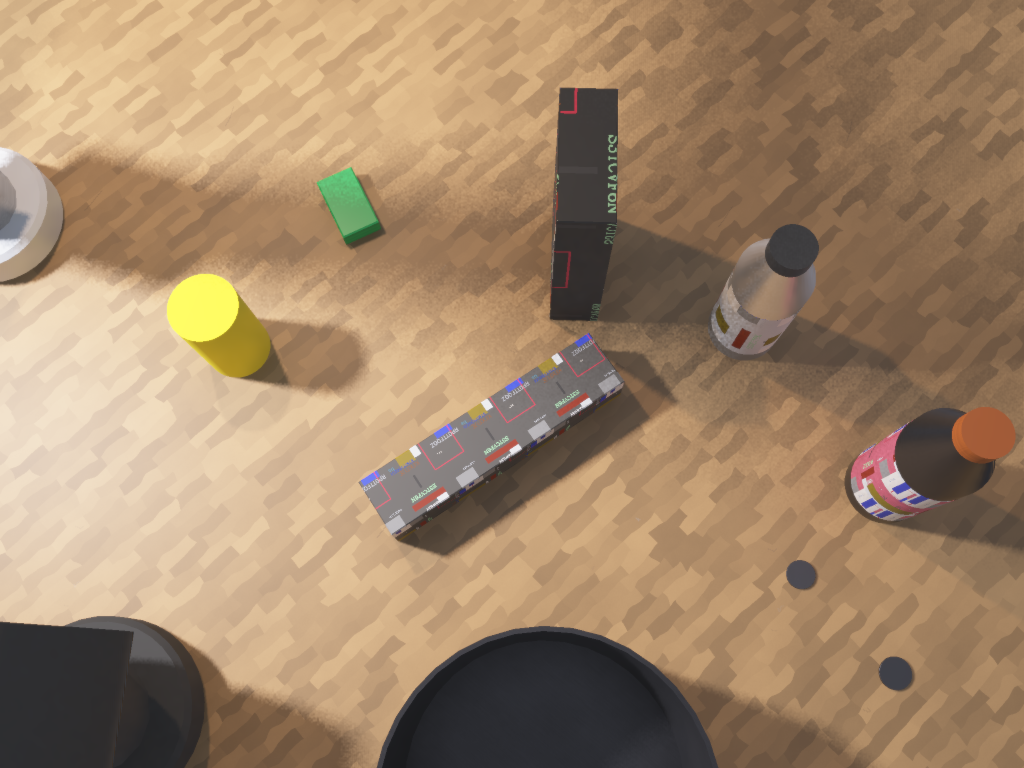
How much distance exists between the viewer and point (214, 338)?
0.674 m

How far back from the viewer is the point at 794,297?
2.114 feet

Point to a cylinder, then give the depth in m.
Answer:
[218,325], 0.676 m

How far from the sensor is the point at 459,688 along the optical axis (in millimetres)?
692

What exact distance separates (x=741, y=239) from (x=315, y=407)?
0.352m

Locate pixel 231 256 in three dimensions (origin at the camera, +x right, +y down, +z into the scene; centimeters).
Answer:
(-21.9, -10.0, 78.5)

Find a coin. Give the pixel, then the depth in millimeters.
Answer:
[800,574], 712 millimeters

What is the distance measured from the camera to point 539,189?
79.7 cm

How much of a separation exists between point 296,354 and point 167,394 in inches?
3.95

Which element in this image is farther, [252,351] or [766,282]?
[252,351]

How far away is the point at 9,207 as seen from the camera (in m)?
0.753

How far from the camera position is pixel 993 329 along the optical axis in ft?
2.495

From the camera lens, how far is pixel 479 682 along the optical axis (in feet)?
2.275

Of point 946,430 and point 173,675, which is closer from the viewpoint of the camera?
point 946,430

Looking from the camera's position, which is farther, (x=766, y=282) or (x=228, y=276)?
(x=228, y=276)

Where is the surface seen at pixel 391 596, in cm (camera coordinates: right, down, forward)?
(-8.5, 15.1, 71.4)

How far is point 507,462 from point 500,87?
1.042 feet

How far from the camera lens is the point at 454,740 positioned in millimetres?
683

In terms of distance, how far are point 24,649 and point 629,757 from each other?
0.493 m
